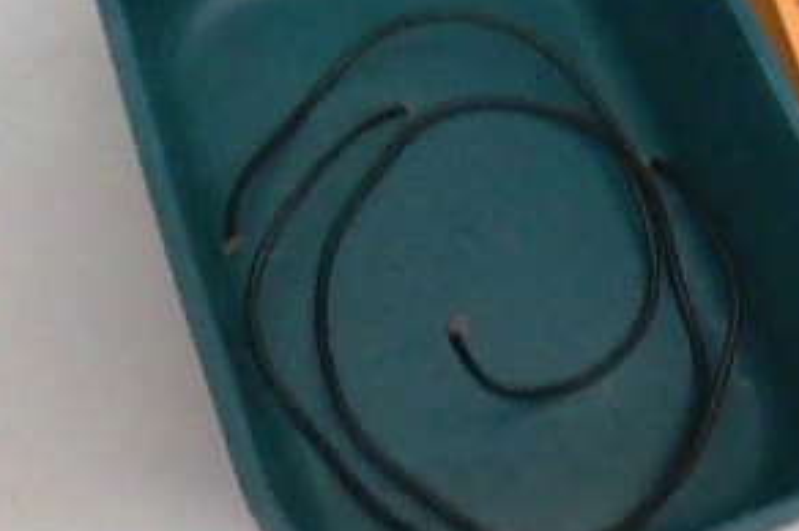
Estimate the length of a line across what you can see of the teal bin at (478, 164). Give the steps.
Physical size ≈ 16.4 cm
Edge pixels: (173, 266), (778, 64)
Size in pixels = √((778 − 173)² + (266 − 64)²) = 638 px
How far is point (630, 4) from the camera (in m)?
0.338
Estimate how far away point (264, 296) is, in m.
0.309
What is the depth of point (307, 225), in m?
0.321
